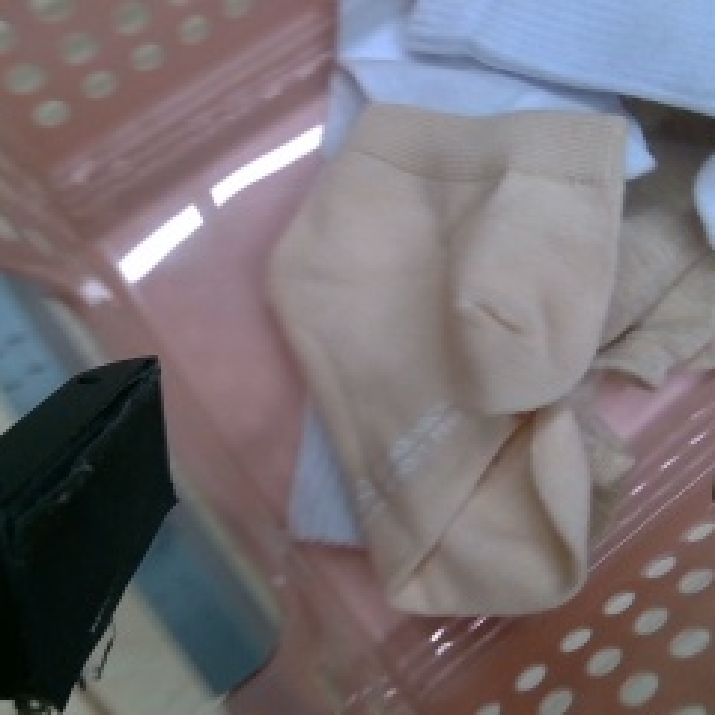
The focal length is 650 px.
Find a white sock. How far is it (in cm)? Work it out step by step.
Position in the image: (385, 75)
Edge pixels: (336, 74), (615, 97)
Size in the image = √((615 - 336)² + (97 - 74)²) = 280 px
Actual size ≈ 8.1 cm
Distance = focal length · actual size / size in the image = 650 · 8.1 / 280 = 18.8 cm
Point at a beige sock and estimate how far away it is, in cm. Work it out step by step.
Position in the image: (475, 484)
Edge pixels: (446, 117), (450, 611)
Size in the image = √((450 - 446)² + (611 - 117)²) = 494 px
Actual size ≈ 12.5 cm
Distance = focal length · actual size / size in the image = 650 · 12.5 / 494 = 16.4 cm
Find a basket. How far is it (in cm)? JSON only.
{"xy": [78, 135], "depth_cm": 18.1}
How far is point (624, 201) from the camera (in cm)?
17.7
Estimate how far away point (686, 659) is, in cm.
13.5
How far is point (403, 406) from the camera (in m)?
0.162
